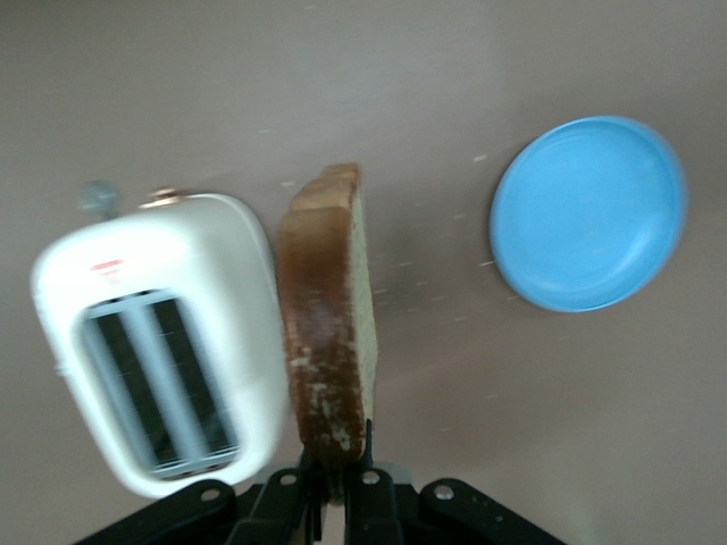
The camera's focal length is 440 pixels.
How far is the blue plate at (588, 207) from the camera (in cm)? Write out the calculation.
Actual size ≈ 20.7 cm
Edge pixels: (490, 230), (686, 197)
Size in the image = √((686 − 490)² + (230 − 197)²) = 199 px
Distance from the camera = focal length × actual size / size in the image = 440 × 20.7 / 199 = 45.8 cm
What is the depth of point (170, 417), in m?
0.330
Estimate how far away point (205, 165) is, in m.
0.437
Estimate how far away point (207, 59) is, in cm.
41.3
